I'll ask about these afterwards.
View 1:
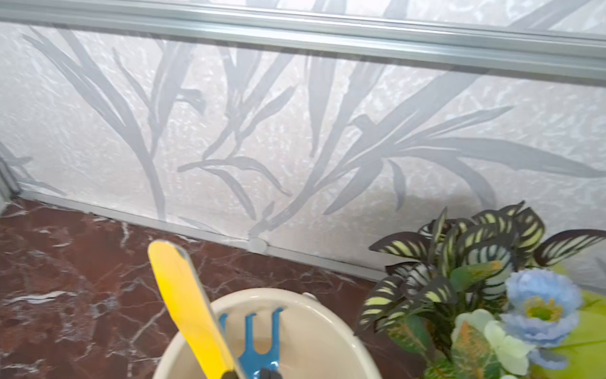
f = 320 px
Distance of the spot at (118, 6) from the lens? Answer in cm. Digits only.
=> 37.1
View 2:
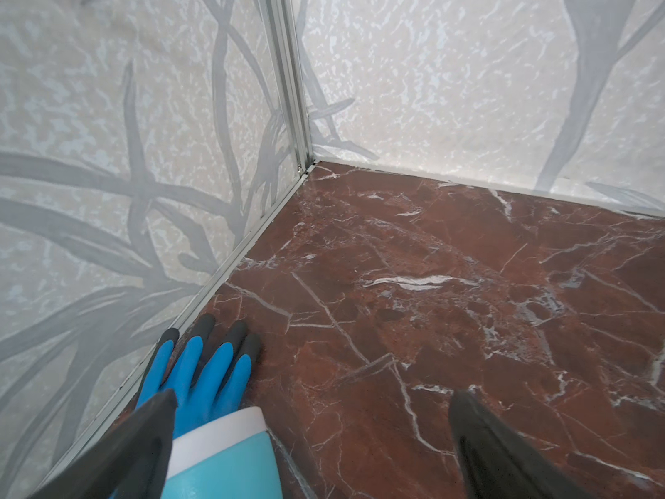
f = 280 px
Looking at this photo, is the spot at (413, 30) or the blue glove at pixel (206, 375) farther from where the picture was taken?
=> spot at (413, 30)
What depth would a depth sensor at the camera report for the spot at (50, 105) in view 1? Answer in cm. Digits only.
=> 51.2
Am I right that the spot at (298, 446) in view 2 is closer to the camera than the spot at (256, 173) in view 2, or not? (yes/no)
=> Yes.
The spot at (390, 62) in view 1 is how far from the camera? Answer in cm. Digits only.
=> 41.8
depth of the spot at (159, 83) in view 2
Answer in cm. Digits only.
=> 28.7
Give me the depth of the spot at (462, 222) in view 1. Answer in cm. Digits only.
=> 36.5
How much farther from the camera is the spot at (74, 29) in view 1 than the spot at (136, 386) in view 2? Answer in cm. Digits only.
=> 9.9
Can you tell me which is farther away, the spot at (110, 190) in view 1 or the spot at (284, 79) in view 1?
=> spot at (110, 190) in view 1
